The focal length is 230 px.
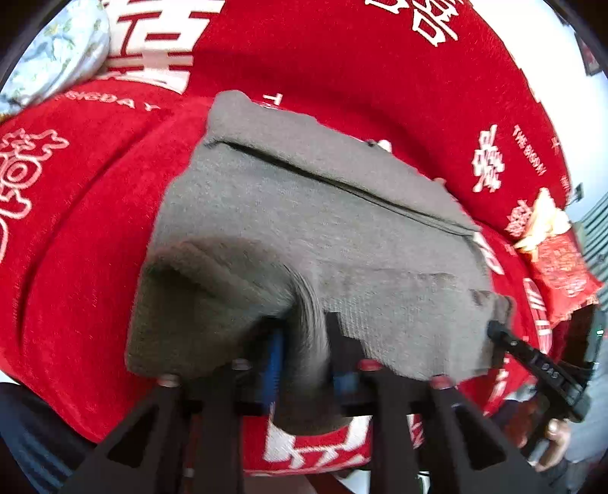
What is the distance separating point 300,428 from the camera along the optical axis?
90mm

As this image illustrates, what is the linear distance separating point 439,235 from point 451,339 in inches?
6.09

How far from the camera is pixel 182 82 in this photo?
1.029 feet

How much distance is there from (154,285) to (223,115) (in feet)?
0.597

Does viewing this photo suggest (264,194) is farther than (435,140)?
No

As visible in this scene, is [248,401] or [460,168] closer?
[248,401]

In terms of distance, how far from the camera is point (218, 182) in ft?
0.499

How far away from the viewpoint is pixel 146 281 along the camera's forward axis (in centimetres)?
9.9

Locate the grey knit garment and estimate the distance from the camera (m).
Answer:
(304, 213), 0.177 m

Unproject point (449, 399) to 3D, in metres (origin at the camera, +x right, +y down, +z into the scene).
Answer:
(0.047, 0.046, 0.056)

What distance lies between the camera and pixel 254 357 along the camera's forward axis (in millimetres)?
86

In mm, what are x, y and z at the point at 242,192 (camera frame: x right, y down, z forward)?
(-46, -48, 159)

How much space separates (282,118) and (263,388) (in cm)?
29.8

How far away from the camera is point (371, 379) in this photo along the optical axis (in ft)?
0.235

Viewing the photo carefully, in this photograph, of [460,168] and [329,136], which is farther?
[460,168]

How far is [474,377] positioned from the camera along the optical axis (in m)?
0.183

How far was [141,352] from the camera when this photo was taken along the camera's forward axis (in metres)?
0.089

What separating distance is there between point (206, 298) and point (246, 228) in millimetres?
58

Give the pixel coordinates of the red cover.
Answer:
(75,266)
